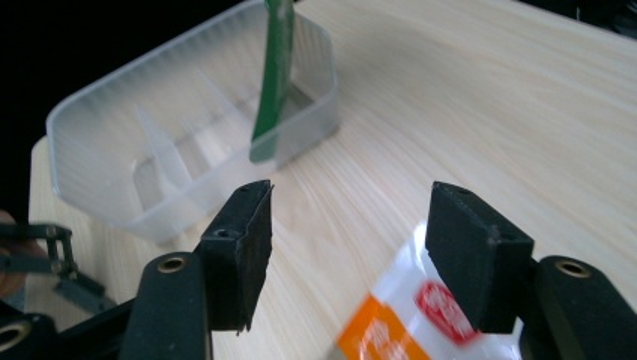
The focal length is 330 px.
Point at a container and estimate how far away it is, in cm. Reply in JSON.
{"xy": [149, 131], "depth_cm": 33.5}
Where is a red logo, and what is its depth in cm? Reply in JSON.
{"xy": [434, 299], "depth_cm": 18.9}
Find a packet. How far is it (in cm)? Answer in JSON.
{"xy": [407, 324], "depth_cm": 18.5}
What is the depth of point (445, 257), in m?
0.090
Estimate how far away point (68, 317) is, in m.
0.273
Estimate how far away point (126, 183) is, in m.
0.344
